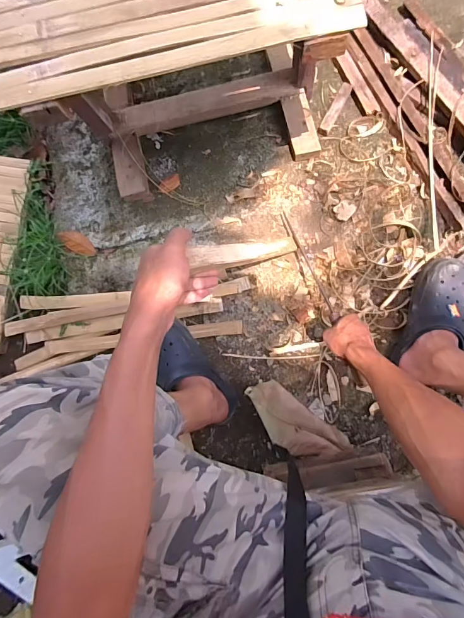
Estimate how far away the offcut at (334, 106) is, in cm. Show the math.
Edge pixels: (349, 84), (321, 134)
Physical size ≈ 12.7 cm
Size in pixels = √((349 − 321)² + (134 − 84)²) = 57 px
Focal length ≈ 370 px
Distance from the camera = focal length × physical size ÷ size in pixels = 370 × 12.7 ÷ 57 = 82.4 cm
